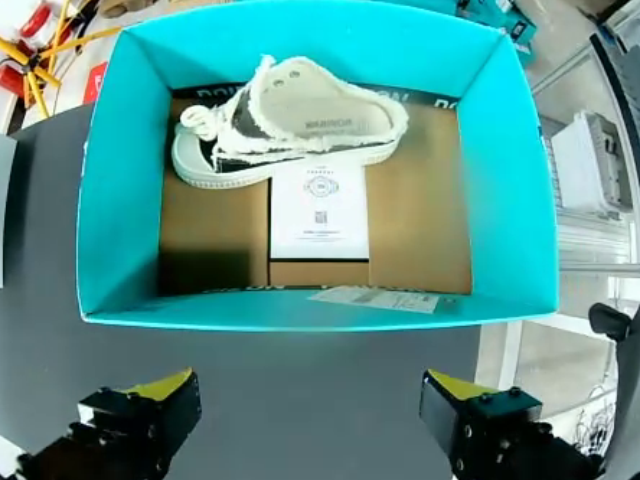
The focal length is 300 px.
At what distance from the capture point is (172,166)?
13.76 inches

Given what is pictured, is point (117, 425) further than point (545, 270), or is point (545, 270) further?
point (545, 270)

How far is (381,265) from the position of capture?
1.143 ft

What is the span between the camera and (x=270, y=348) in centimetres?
33.7

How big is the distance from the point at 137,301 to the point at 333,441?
0.293m

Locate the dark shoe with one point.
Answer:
(290, 123)

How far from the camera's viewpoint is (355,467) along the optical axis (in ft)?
1.066

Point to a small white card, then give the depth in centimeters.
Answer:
(317, 209), 35.6 centimeters

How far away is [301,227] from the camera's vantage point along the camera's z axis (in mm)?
354

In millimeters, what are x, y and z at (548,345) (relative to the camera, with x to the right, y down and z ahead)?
(1050, 445, 1031)

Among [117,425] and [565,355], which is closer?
[117,425]

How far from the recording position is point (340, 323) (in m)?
0.197

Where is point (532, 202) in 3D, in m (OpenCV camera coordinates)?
(0.201, -0.041, 0.236)

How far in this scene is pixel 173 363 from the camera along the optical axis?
13.03 inches

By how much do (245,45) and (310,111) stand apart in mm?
108

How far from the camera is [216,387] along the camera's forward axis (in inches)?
13.01

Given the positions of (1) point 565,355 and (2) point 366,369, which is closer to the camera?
(2) point 366,369

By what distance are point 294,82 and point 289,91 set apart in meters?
0.014

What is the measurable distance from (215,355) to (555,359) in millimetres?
1486
